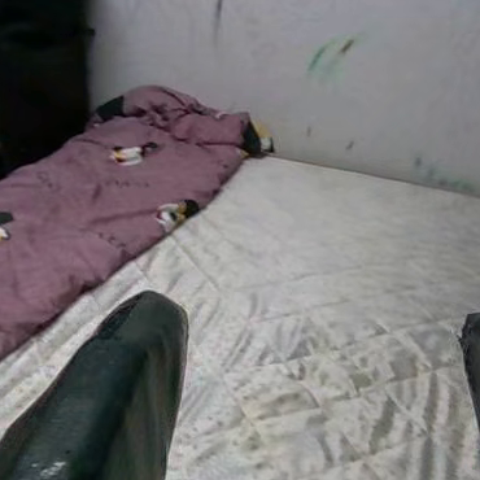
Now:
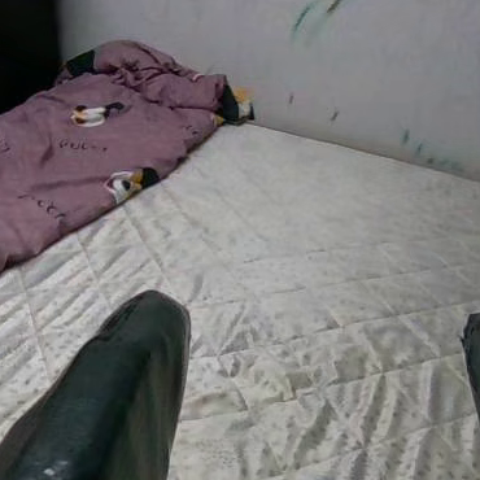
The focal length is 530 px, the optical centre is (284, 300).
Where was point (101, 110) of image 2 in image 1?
[137, 150]
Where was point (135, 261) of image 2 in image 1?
[193, 283]
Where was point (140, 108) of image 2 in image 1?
[172, 146]
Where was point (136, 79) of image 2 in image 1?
[165, 120]
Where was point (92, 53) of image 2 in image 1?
[121, 99]
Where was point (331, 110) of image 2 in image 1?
[347, 141]
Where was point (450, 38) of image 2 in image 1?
[456, 71]
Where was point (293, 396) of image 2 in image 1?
[358, 393]
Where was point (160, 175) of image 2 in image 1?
[200, 206]
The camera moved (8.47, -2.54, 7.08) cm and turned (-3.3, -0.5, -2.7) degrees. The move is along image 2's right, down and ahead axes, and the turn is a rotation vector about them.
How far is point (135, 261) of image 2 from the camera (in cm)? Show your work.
Same point in image 1: (193, 283)
Lens distortion: small
Corrected for the turn = (193, 283) rotated by (3.3, 0.5, 2.7) degrees = (199, 248)
Disparity in x = 199 - 135 = 64 px
Pixels from centre = 199 - 284 = -85 px
Depth = (focal length * move right - pixels from centre * move ahead) / disparity = (530 * 8.47 - (-85) * 7.08) / 64 = (4489.1 - (-601.8)) / 64 = 5090.9 / 64 = 79.5 cm
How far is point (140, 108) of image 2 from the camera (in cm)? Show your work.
Same point in image 1: (172, 146)
Lens distortion: small
Corrected for the turn = (172, 146) rotated by (3.3, 0.5, 2.7) degrees = (183, 107)
Disparity in x = 183 - 140 = 43 px
Pixels from centre = 183 - 284 = -101 px
Depth = (focal length * move right - pixels from centre * move ahead) / disparity = (530 * 8.47 - (-101) * 7.08) / 43 = (4489.1 - (-715.08)) / 43 = 5204.18 / 43 = 121.0 cm
